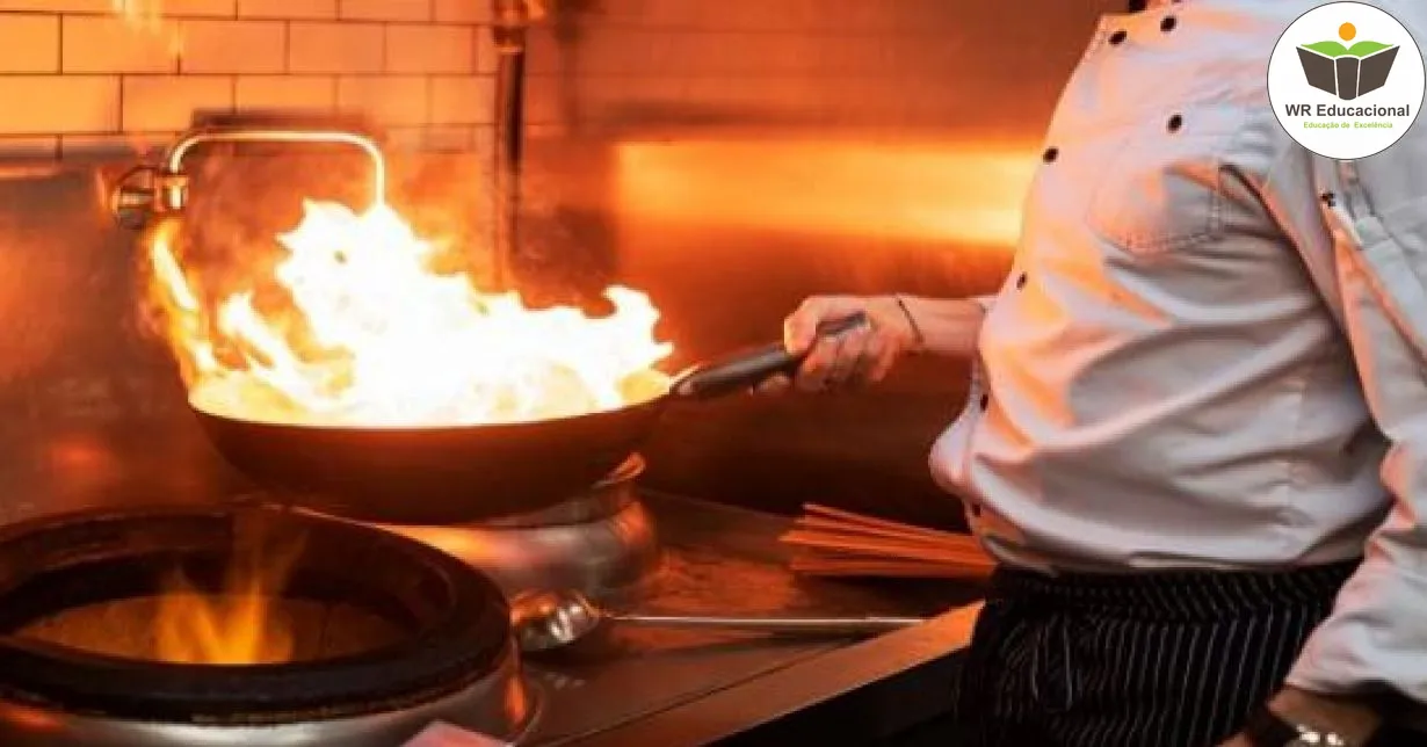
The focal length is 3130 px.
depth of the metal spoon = 2.40 metres.
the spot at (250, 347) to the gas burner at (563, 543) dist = 0.35 metres.
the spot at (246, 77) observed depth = 2.73 metres.
